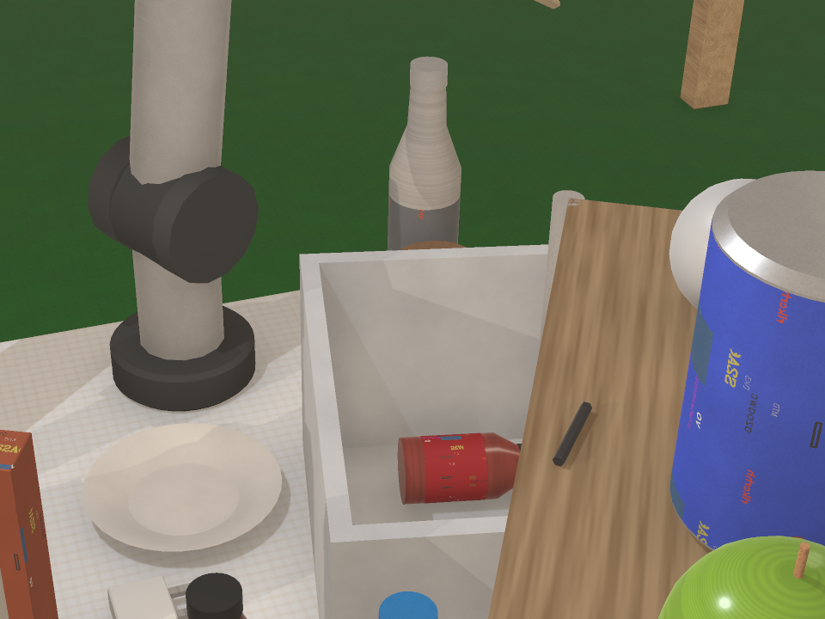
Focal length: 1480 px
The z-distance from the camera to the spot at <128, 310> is two hundred sixty-two centimetres.
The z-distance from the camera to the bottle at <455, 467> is one hundred five centimetres.
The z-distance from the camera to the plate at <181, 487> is one hundred nine centimetres.
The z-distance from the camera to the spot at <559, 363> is fifty-six centimetres.
